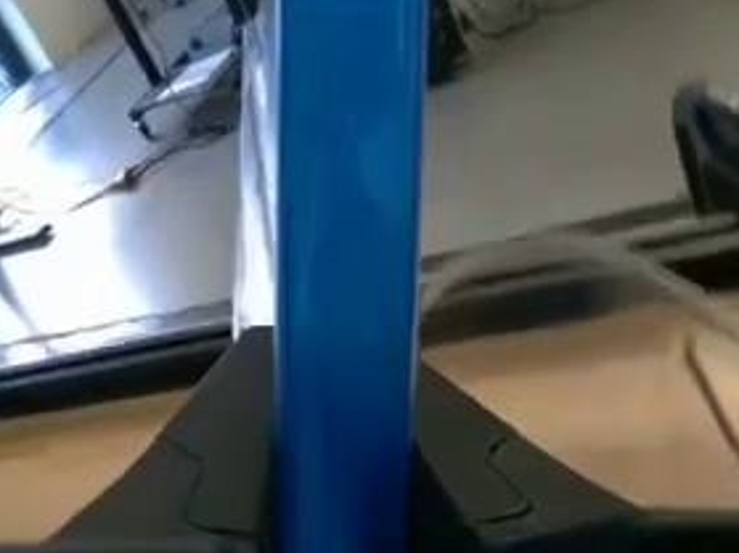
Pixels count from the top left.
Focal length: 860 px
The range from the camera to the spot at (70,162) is 137.9 inches.
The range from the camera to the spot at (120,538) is 2.2 inches.
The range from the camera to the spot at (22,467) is 16.3 inches.
